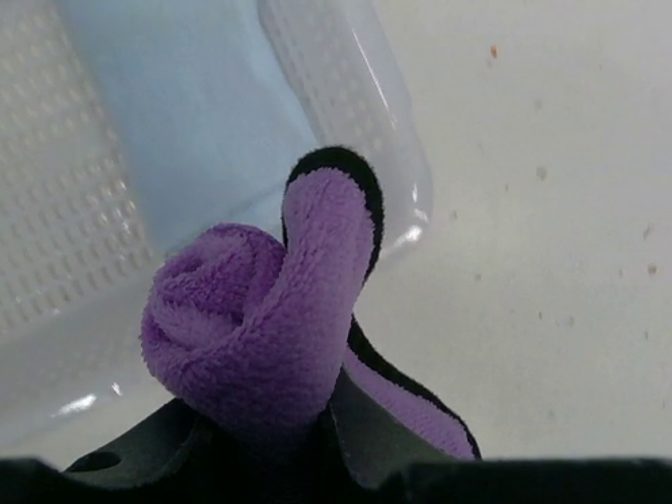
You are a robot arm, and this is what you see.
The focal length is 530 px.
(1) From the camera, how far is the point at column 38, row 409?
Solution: 32.1 centimeters
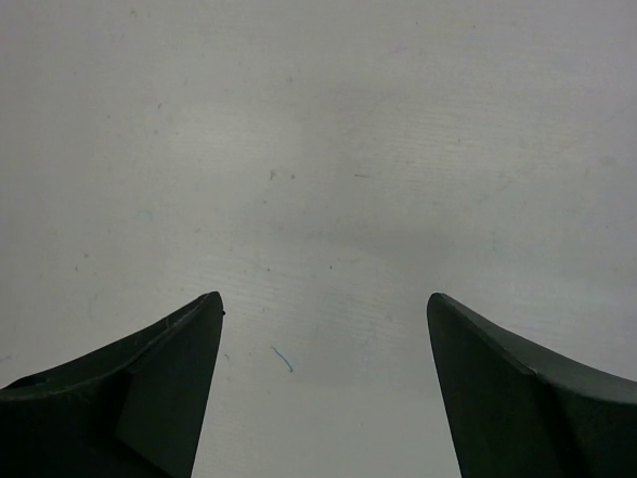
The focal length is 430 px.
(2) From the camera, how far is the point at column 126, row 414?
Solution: 7.9 centimeters
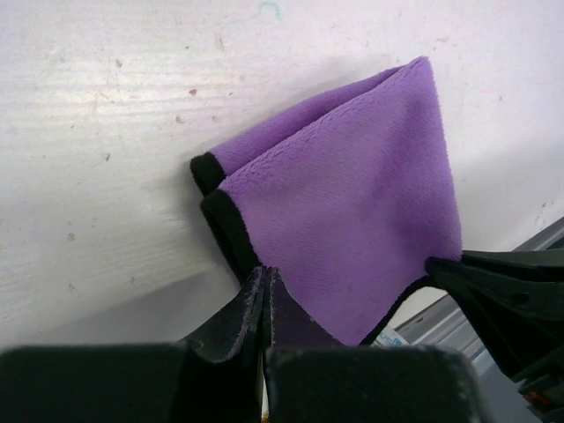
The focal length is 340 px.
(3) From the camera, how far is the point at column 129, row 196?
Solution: 15.2 centimeters
